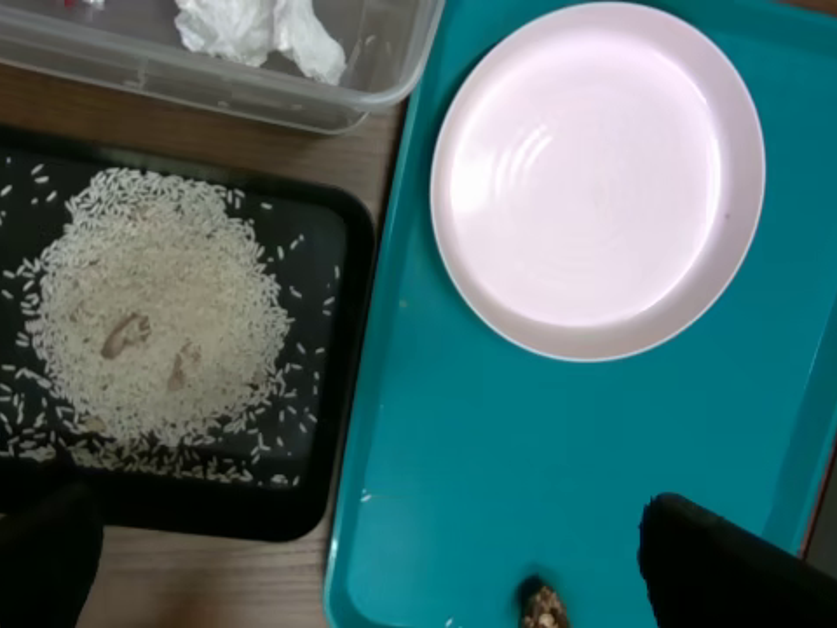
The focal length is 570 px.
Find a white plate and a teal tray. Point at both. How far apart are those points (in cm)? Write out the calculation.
White plate: pixel (602, 168), depth ~ 31.4 cm
Teal tray: pixel (517, 447), depth ~ 34.3 cm
Difference across the image ~ 16.7 cm
Depth difference = 34.3 - 31.4 = 2.9 cm
Total distance = sqrt(difference across the image**2 + depth difference**2) = sqrt(16.7**2 + 2.9**2) = 16.9 cm
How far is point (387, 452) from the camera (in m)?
0.335
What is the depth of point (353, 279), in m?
0.311
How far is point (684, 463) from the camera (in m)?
0.358
